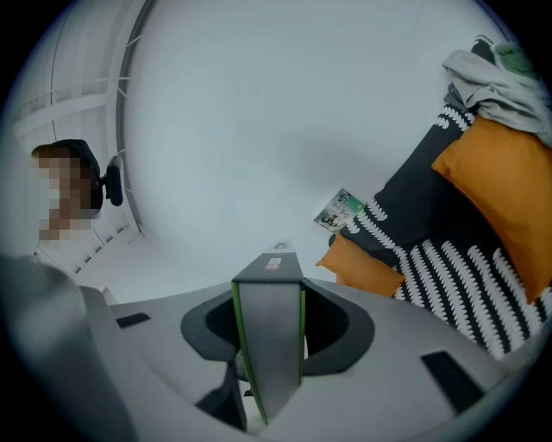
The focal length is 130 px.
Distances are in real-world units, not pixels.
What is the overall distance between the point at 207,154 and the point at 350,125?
2.260 ft

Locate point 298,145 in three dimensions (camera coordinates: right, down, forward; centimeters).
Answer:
(8.9, -28.5, 48.1)

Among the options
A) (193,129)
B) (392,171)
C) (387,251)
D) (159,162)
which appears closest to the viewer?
(392,171)

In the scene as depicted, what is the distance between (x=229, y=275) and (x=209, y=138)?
136.1 cm

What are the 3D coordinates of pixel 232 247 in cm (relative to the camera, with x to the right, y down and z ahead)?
(-35.8, 25.0, 101.7)

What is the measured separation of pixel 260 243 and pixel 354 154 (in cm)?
74.9

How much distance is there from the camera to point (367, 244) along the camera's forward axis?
525mm

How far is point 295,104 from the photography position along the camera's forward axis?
395 mm

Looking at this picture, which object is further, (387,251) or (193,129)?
(193,129)

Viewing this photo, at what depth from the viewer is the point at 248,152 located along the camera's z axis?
557 mm

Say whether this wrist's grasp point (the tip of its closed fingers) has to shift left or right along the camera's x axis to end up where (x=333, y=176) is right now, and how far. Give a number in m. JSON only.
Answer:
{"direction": "right", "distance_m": 0.243}

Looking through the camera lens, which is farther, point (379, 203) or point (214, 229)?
point (214, 229)

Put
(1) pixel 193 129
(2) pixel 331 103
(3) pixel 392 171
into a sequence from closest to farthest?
1. (2) pixel 331 103
2. (3) pixel 392 171
3. (1) pixel 193 129

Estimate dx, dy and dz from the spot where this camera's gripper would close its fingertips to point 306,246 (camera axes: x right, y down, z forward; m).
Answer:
(0.190, 0.129, 0.665)

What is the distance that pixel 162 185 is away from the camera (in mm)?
895

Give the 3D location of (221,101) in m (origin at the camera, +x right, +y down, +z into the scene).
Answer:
(-0.249, -0.520, 0.449)

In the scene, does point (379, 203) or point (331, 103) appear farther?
point (379, 203)

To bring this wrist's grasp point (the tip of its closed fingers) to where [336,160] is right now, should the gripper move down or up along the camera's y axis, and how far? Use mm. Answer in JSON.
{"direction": "up", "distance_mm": 276}

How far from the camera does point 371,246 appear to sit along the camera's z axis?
0.517 meters

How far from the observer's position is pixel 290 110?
1.362 feet

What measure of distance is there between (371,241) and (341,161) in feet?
1.238

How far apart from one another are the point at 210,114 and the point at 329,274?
1213 millimetres

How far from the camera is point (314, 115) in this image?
400mm

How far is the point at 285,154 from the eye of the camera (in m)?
0.518

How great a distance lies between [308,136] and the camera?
0.451 m

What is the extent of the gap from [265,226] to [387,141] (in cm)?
72.8

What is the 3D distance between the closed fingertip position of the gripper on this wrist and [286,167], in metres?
0.517
